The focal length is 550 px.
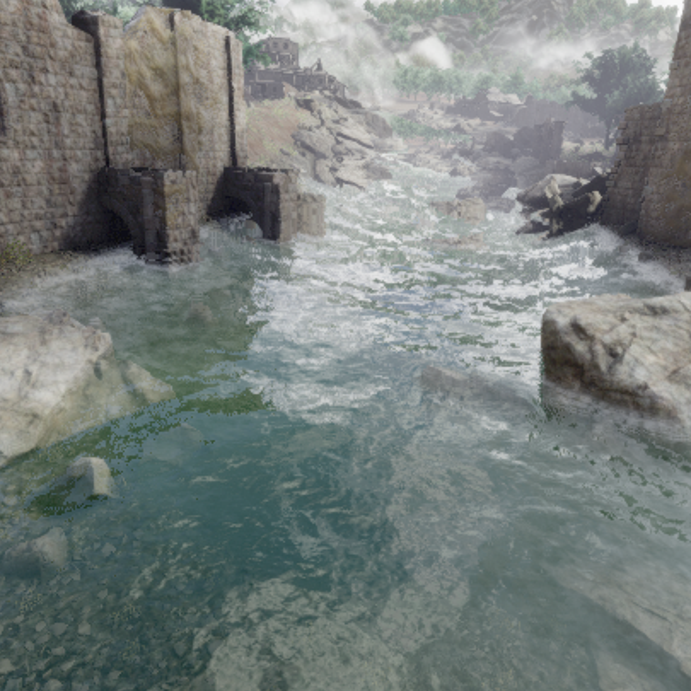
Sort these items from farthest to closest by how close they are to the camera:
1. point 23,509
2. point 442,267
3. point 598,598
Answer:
point 442,267
point 23,509
point 598,598

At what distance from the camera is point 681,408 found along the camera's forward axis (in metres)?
11.3

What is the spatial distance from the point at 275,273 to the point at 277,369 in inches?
369

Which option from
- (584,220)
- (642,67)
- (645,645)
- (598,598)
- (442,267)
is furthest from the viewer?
(642,67)

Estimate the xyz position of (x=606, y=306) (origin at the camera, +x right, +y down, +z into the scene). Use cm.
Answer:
(642, -97, 1311)

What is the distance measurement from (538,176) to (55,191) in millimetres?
46302

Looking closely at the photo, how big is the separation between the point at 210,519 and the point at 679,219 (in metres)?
25.8

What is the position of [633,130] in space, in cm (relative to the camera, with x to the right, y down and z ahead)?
(1665, -1239, 3059)

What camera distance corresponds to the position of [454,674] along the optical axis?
7719 mm

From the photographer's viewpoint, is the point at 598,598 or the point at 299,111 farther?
the point at 299,111

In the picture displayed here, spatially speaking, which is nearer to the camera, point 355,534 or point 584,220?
point 355,534

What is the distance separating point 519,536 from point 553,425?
11.4ft

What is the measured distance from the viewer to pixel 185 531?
999cm

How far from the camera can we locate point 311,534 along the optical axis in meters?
10.2

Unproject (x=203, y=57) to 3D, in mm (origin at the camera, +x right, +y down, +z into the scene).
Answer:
(-7038, -14467, 27532)

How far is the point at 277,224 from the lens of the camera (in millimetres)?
30352

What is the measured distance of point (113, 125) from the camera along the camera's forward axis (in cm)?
2251

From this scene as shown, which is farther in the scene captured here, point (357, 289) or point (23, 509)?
point (357, 289)

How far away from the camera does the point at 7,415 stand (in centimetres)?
1131

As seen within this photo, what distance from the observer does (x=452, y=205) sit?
3657 cm

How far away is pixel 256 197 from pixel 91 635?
83.9ft

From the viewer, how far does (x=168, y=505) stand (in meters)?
10.5

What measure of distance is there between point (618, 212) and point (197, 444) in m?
29.8
